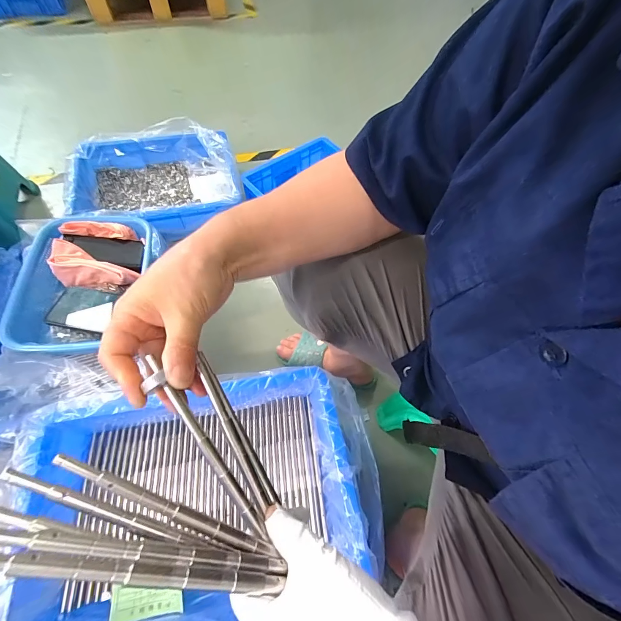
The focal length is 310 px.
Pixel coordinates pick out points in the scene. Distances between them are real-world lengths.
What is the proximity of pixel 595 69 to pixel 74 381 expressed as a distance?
702 millimetres

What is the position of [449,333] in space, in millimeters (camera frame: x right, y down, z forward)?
(107, 18, 240)

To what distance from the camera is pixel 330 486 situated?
447 mm

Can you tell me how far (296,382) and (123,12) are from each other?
6.394 feet

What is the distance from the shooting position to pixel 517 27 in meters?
0.170

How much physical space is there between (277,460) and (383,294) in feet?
1.051

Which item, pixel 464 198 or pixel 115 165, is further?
pixel 115 165

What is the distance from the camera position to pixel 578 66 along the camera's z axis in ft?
0.488

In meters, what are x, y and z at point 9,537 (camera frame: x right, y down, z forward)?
(-0.130, 0.098, 0.135)

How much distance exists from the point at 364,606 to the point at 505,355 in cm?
16.8

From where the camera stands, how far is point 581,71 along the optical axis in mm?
149

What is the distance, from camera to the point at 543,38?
151 millimetres

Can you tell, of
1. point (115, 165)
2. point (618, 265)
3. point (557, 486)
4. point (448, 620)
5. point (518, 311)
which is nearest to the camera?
point (618, 265)

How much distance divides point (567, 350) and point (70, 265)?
0.688 m

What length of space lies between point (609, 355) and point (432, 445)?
0.214 metres

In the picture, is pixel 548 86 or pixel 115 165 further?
pixel 115 165

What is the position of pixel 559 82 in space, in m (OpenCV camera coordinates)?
(0.124, -0.113, 0.155)

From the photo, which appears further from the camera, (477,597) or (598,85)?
(477,597)

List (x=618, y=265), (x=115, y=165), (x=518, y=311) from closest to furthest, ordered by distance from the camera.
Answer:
1. (x=618, y=265)
2. (x=518, y=311)
3. (x=115, y=165)

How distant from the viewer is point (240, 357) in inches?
28.01

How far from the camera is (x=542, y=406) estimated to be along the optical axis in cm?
18.5

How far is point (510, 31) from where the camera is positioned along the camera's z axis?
0.175 metres

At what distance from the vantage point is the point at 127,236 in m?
0.647
